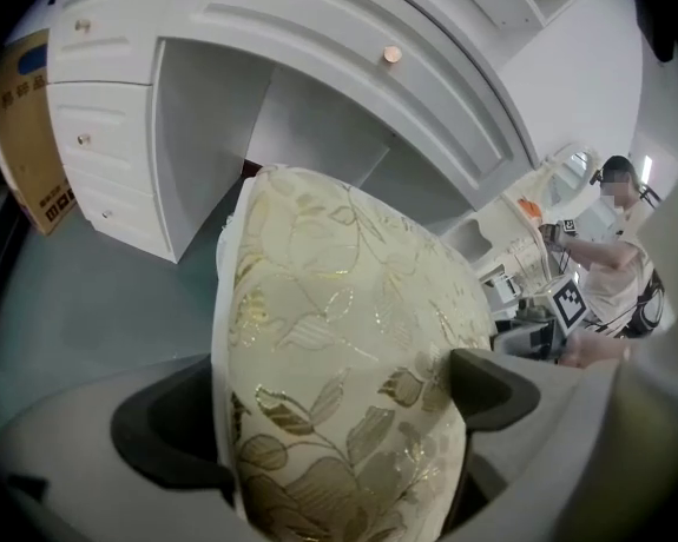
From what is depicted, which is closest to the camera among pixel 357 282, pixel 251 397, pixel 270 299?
pixel 251 397

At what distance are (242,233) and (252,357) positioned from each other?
0.211ft

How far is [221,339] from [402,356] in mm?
99

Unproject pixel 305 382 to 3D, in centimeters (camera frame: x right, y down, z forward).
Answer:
(-1.6, 5.2, 7.5)

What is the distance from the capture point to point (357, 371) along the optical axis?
87 mm

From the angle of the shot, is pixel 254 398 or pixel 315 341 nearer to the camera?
pixel 254 398

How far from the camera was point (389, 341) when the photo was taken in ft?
0.33

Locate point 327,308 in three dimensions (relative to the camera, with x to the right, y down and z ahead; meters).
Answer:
(-0.007, 0.020, 0.096)

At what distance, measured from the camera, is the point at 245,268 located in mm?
84

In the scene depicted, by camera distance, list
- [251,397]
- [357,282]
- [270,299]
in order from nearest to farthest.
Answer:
[251,397] < [270,299] < [357,282]

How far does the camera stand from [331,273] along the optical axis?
4.06 inches

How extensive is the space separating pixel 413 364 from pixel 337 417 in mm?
57

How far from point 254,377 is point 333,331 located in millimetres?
45

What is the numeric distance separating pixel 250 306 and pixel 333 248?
5.8 cm

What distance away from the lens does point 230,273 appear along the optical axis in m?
0.08

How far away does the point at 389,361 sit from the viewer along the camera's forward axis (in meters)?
0.10

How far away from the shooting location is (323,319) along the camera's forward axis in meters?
0.09

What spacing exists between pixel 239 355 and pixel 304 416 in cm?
4.0

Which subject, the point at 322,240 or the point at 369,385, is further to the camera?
the point at 322,240

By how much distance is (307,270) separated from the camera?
0.10 m

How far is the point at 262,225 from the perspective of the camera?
98 millimetres

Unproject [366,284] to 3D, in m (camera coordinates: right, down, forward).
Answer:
(0.017, 0.008, 0.109)

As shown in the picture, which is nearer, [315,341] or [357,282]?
[315,341]
